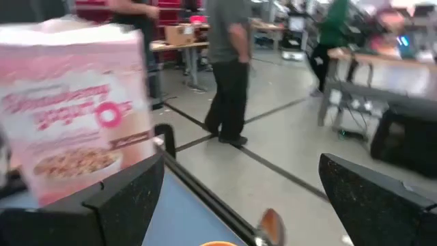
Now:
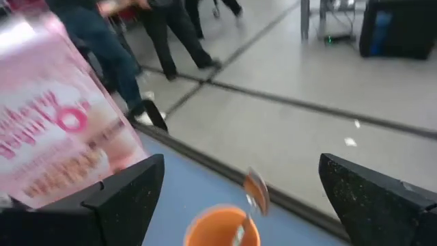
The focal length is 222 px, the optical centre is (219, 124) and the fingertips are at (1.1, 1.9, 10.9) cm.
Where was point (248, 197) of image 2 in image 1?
[257, 239]
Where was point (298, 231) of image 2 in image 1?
out of view
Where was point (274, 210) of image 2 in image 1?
out of view
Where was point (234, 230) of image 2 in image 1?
out of view
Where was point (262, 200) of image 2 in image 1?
[275, 236]
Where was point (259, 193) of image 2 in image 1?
[274, 231]
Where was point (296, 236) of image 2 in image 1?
out of view
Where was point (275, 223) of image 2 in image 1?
out of view
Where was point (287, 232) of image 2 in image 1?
out of view
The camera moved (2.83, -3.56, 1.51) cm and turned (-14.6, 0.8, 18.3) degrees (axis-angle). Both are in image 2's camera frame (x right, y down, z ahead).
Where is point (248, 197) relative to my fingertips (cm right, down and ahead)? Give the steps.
In image 1: (257, 239)
Lens distortion: small
With the camera's turn undone = (257, 239) rotated by (14.6, -0.8, -18.3) degrees = (274, 160)
Disparity in y = 160 − 197 = -37 px
Pixels from centre = 160 − 124 = 36 px
Depth = (focal length × move down − pixels from centre × move ahead) ÷ disparity = (222 × (-3.56) − 36 × 1.51) ÷ (-37) = (-790.32 − 54.36) ÷ (-37) = -844.68 ÷ (-37) = 22.8 cm
Right of the camera = (x − centre x) × depth ÷ focal length = (248 − 219) × 22.8 ÷ 222 = 3.0 cm
Down from the camera = (y − centre y) × depth ÷ focal length = (197 − 124) × 22.8 ÷ 222 = 7.5 cm
From the fingertips = (right, down, depth) − fingertips = (3.0, 7.5, 22.8) − (1.1, 1.9, 10.9) = (1.9, 5.6, 11.9) cm
Would closing now pinch that exact spot? no
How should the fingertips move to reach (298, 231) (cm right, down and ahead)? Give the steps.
In image 1: out of view, so can't triangulate
Depth by eye ≈ 30.2 cm
Right of the camera ≈ 10.9 cm
Down from the camera ≈ 14.7 cm
From the fingertips = (right, down, depth) − fingertips = (10.9, 14.7, 30.2) − (1.1, 1.9, 10.9) = (9.8, 12.8, 19.3) cm
Would closing now pinch that exact spot? no
